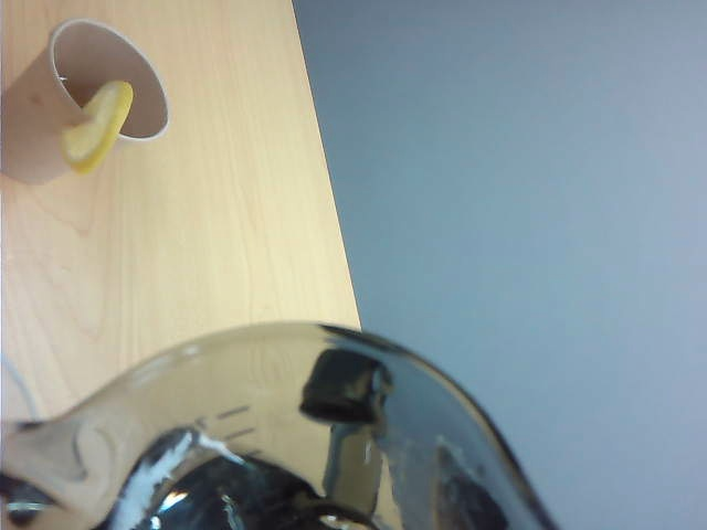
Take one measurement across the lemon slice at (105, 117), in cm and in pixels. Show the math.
True span: about 5.1 cm
Edges: (68, 162), (131, 88)
Span in pixels = sqrt((131 - 68)^2 + (162 - 88)^2) = 97 px
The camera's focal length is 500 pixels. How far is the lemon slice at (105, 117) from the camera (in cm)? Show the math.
Distance from the camera = focal length * true span / span in pixels = 500 * 5.1 / 97 = 26.3 cm
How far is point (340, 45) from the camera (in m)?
0.734
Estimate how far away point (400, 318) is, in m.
0.683
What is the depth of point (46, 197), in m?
0.331
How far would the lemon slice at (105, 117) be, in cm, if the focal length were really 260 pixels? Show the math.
Distance from the camera = focal length * true span / span in pixels = 260 * 5.1 / 97 = 13.7 cm
